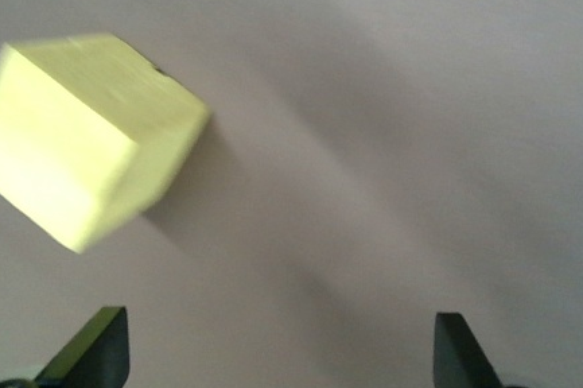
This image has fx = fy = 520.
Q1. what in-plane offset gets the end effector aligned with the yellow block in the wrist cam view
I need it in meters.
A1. 0.08m left and 0.06m up in the tool frame.

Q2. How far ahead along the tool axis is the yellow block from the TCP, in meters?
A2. Estimated 0.03m.

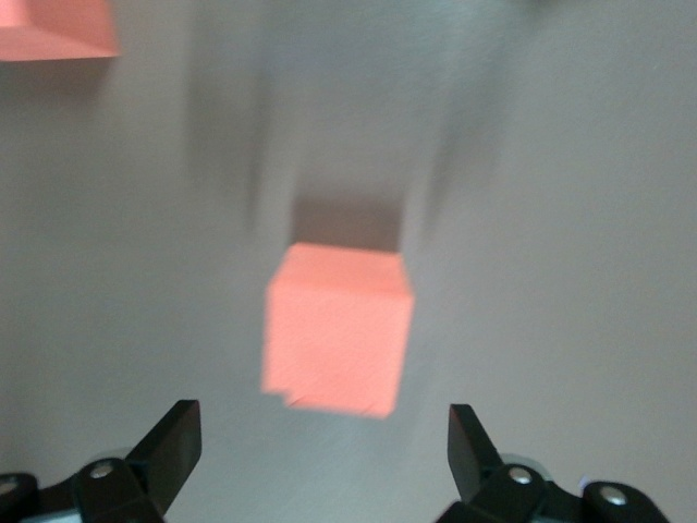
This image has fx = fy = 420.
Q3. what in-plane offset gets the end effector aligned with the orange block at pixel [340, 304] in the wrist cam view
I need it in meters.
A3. 0.01m right and 0.04m up in the tool frame.

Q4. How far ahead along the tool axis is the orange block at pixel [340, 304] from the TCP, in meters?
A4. Estimated 0.02m.

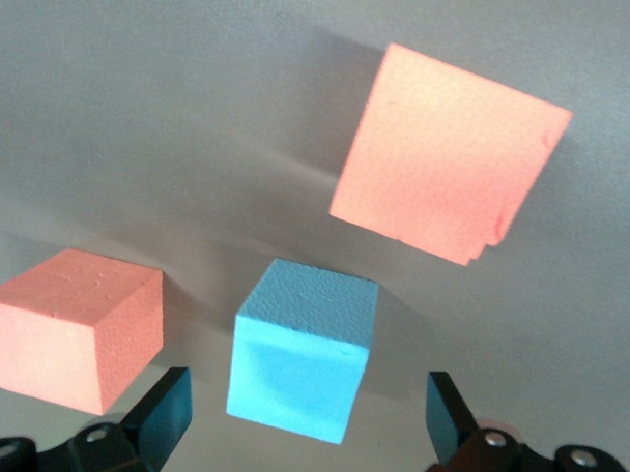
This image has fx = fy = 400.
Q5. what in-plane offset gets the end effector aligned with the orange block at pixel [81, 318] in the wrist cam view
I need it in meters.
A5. 0.11m left and 0.02m up in the tool frame.

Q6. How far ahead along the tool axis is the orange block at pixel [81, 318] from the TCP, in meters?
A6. Estimated 0.03m.

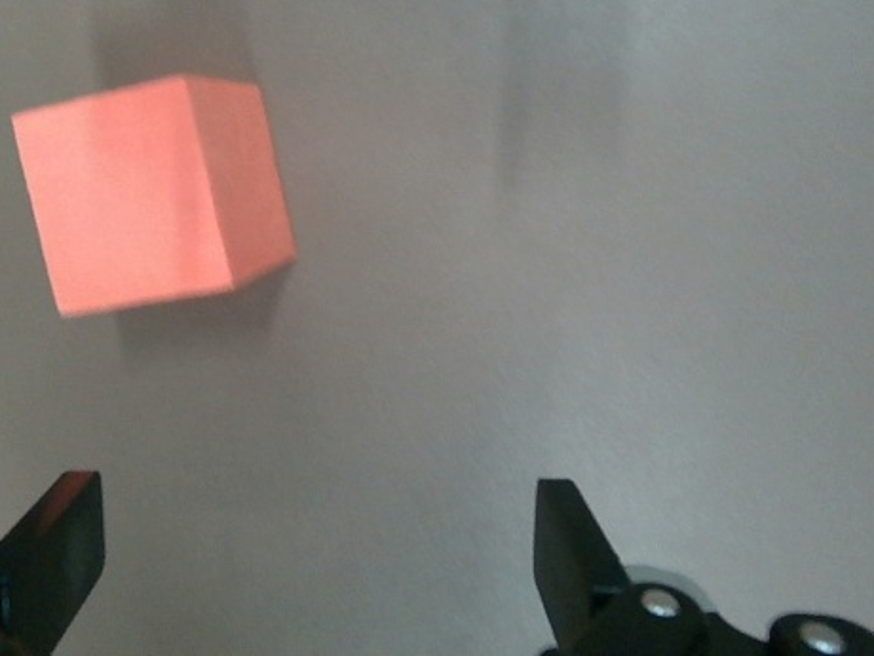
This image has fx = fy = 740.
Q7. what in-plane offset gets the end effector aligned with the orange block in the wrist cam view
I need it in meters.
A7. 0.05m left and 0.08m up in the tool frame.

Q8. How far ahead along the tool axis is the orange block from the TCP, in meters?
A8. Estimated 0.06m.

